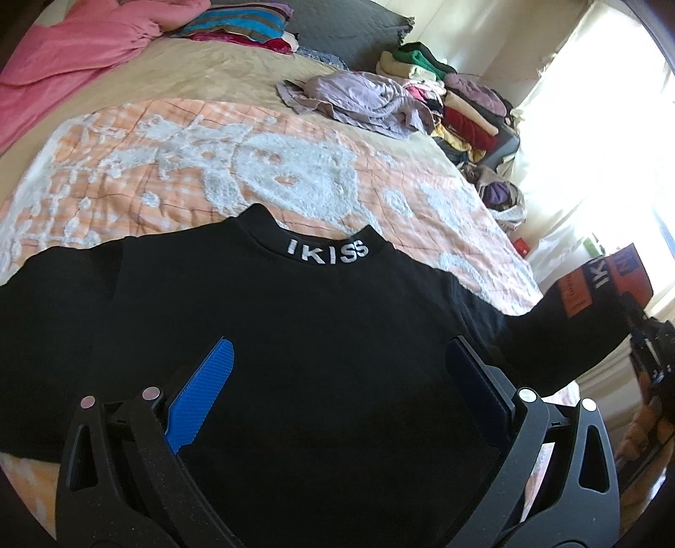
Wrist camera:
(1) Point to a peach-and-white quilt, then give the depth in millimeters. Don't guess: give "can't see it" if it isn't shown.
Solution: (210, 160), 281 mm
(2) What's the distance to the point at (284, 339) from the camera position (millimeters)? Leave out the unit.
Solution: 176
(3) farther from camera: the point at (215, 453) or the point at (349, 413)?
Solution: point at (349, 413)
